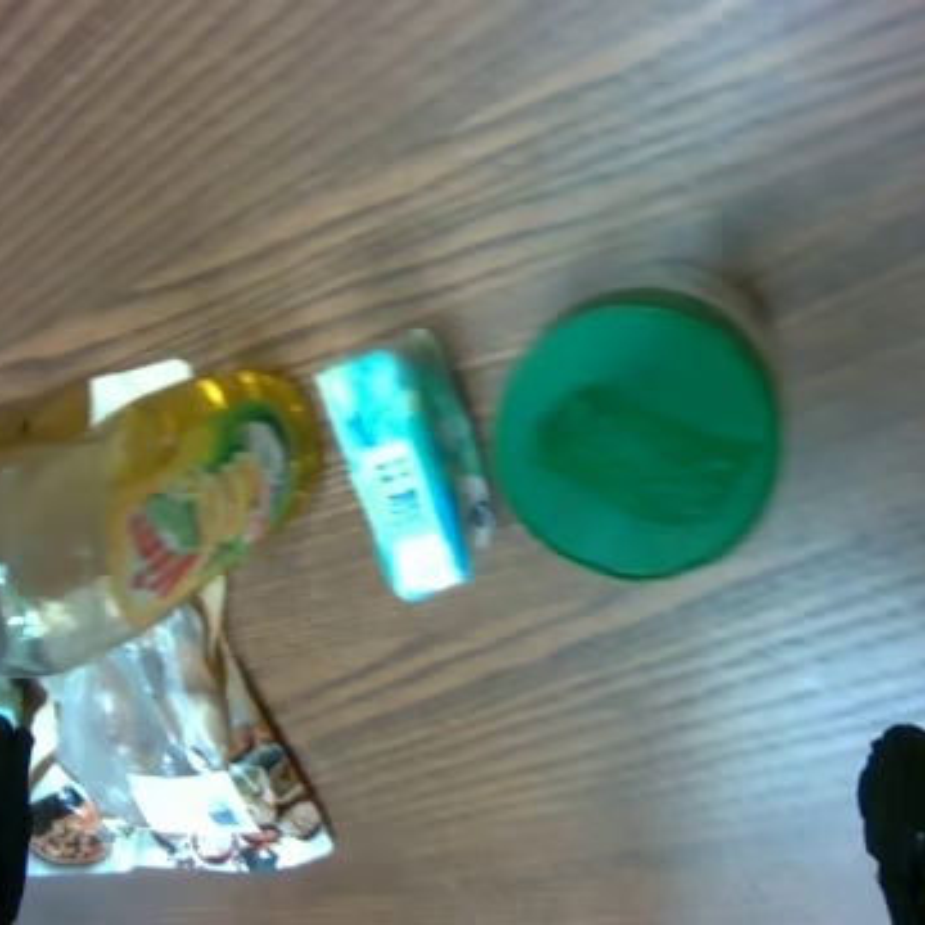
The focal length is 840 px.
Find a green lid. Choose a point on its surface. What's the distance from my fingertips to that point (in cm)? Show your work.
Where the fingertips would meet: pixel (466, 765), depth ≈ 9.5 cm
Green lid: pixel (638, 414), depth ≈ 18.5 cm
Ahead = object depth - fingertip depth = 18.5 - 9.5 = 9.0 cm
Right of the fingertips ≈ 3.8 cm
Down from the fingertips ≈ -4.5 cm
Straight-line distance = sqrt(ahead^2 + right^2 + down^2) = sqrt(9.0^2 + 3.8^2 + (-4.5)^2) = 10.8 cm
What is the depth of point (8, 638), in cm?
19.0
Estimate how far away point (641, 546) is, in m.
0.194
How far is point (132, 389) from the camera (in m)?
0.323
